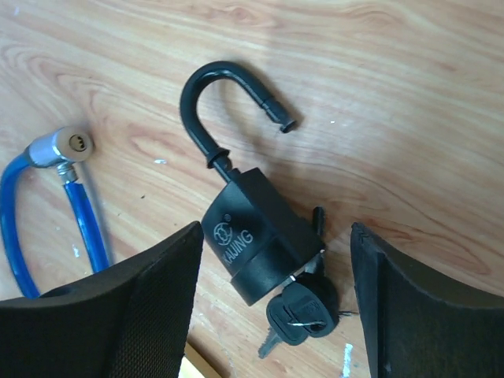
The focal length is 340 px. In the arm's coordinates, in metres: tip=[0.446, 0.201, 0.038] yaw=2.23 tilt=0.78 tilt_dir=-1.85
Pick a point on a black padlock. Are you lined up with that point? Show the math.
Black padlock: pixel (260, 232)
Going straight down, the gripper lands at: (277, 231)
Offset right in the image ≈ -0.002 m
Offset up in the image ≈ 0.003 m
Image right, in the arm's axes = (cos(yaw), sin(yaw)) = (cos(2.23), sin(2.23)) = (-0.612, 0.790)
Image up, in the arm's axes = (-sin(yaw), cos(yaw)) = (-0.790, -0.612)
Move = offset right × image right + offset up × image up = -0.002 × (-0.612, 0.790) + 0.003 × (-0.790, -0.612) = (-0.001, -0.003) m
Goal = tip + move = (0.446, 0.201) + (-0.001, -0.003) = (0.445, 0.198) m
Length of the move = √((-0.001)² + (-0.003)²) = 0.003 m
Lined up (within 0.02 m)? 0.003 < 0.02, so yes
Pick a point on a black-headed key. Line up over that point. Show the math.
Black-headed key: pixel (301, 309)
Going straight down, the gripper lands at: (277, 231)
Offset right in the image ≈ 0.012 m
Offset up in the image ≈ -0.035 m
Image right, in the arm's axes = (cos(yaw), sin(yaw)) = (cos(2.23), sin(2.23)) = (-0.612, 0.790)
Image up, in the arm's axes = (-sin(yaw), cos(yaw)) = (-0.790, -0.612)
Move = offset right × image right + offset up × image up = 0.012 × (-0.612, 0.790) + (-0.035) × (-0.790, -0.612) = (0.020, 0.031) m
Goal = tip + move = (0.446, 0.201) + (0.020, 0.031) = (0.466, 0.232) m
Length of the move = √(0.020² + 0.031²) = 0.037 m
Lined up already (within 0.02 m)? 0.037 ≥ 0.02, so no
